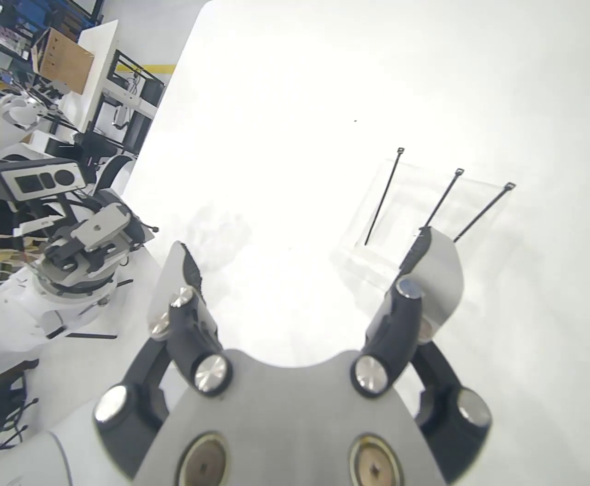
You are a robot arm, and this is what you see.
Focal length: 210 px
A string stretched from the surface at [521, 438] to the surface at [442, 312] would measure 0.170 meters.
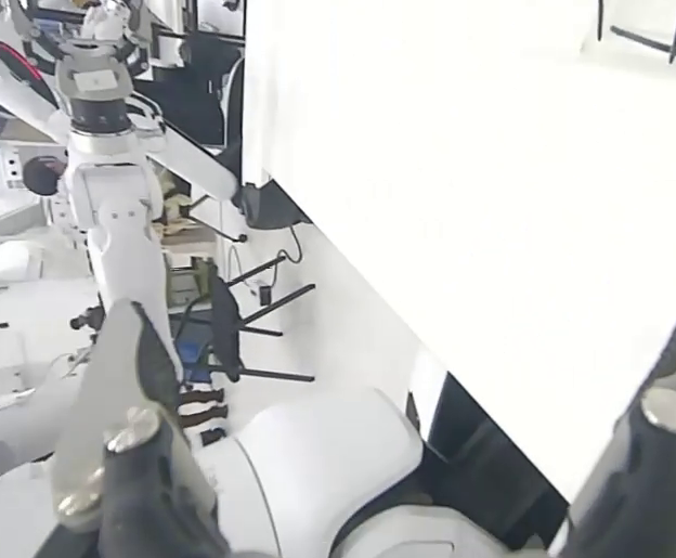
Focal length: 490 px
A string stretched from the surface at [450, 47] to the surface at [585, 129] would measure 0.143 meters.
